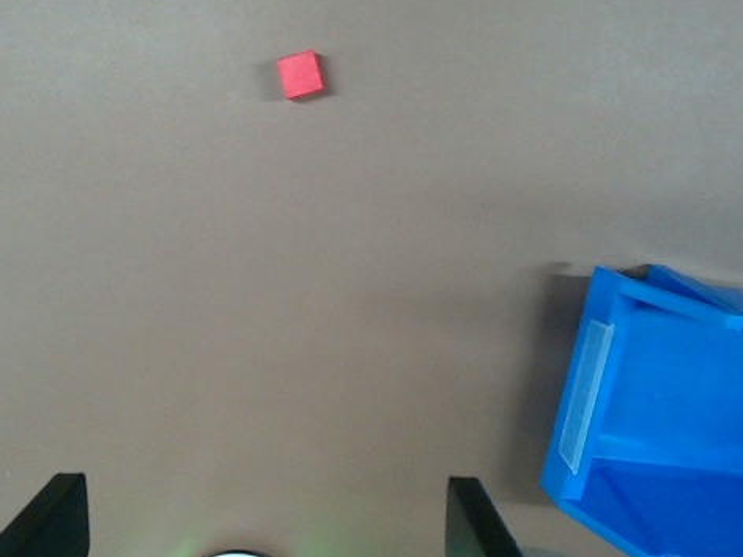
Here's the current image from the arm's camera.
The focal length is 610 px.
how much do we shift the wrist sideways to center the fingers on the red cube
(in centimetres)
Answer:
right: 0.4
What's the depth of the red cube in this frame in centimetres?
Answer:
50.9
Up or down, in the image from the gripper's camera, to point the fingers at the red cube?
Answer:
up
